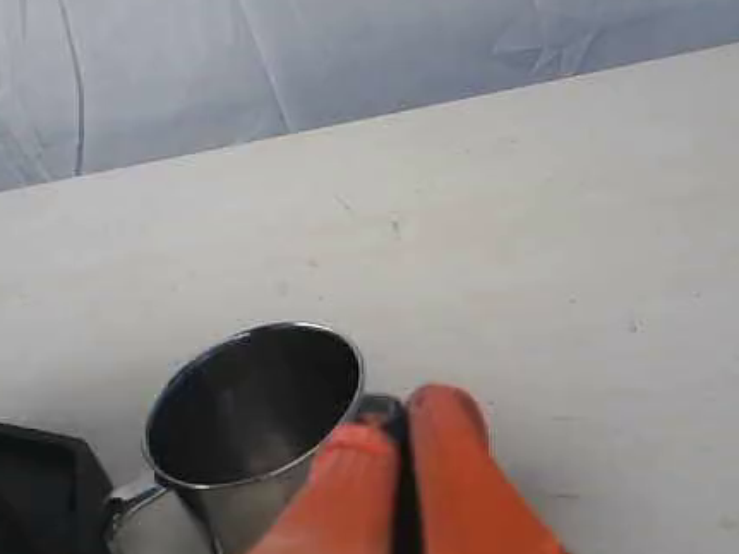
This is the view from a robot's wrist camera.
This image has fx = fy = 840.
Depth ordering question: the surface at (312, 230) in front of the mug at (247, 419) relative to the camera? No.
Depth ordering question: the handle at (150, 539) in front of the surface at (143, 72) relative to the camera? Yes.
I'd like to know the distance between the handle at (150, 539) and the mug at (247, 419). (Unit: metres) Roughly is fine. 0.08 metres.
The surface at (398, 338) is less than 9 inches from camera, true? No.
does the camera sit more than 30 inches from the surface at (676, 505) No.
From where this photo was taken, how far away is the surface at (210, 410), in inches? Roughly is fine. 14 inches.
